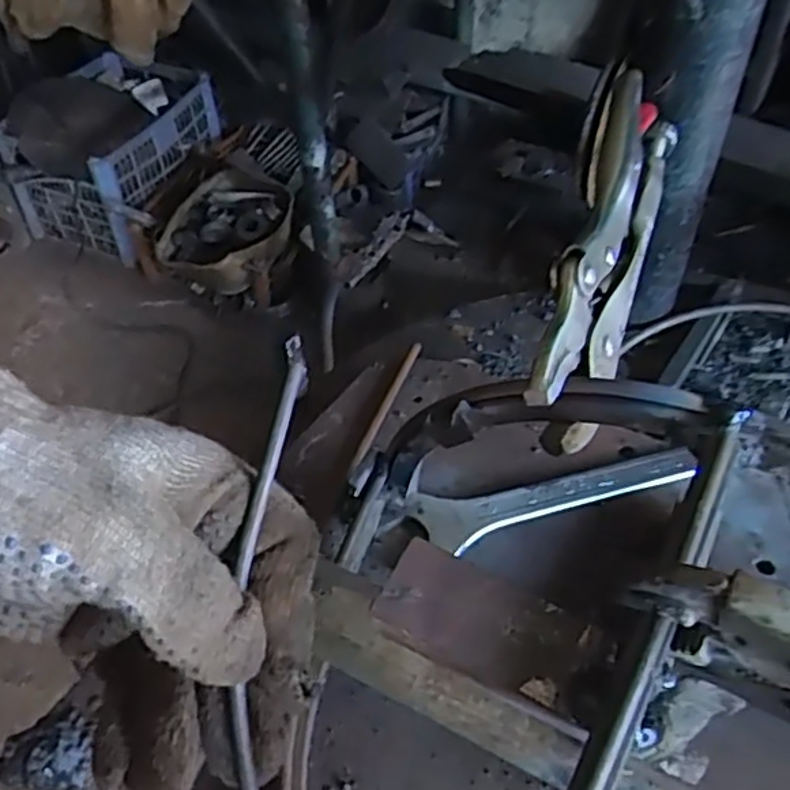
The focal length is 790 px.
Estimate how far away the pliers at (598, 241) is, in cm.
32.2
